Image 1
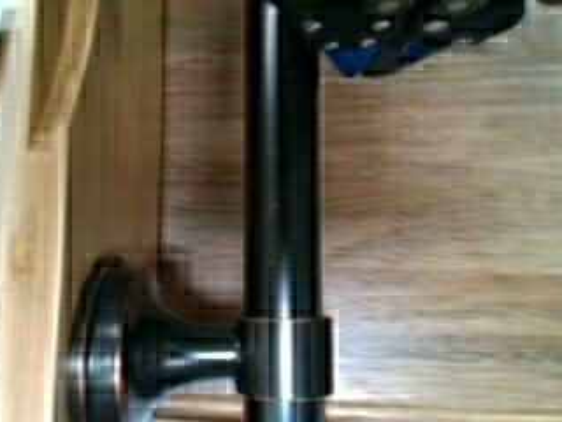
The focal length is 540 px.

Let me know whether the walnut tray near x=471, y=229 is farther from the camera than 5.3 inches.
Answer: yep
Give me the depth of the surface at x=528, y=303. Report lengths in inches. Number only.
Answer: 8.1
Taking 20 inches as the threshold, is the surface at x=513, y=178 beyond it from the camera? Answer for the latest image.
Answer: nope
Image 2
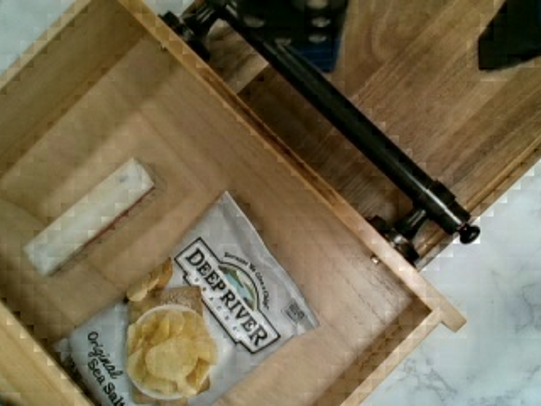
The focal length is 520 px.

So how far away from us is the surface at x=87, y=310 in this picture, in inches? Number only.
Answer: 18.0
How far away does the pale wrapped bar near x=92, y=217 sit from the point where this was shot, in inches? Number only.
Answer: 16.7
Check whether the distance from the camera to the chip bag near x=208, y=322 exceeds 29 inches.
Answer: nope
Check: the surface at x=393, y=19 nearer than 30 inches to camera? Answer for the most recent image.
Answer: yep
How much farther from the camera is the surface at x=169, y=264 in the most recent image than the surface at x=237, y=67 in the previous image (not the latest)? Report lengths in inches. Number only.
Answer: 7.6
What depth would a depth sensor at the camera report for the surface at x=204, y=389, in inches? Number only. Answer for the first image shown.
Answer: 8.0
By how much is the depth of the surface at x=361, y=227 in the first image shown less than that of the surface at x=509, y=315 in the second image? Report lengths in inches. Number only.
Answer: 8.6
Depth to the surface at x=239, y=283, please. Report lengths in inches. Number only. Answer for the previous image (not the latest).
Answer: 8.2
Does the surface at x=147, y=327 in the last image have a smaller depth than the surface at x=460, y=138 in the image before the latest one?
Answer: nope
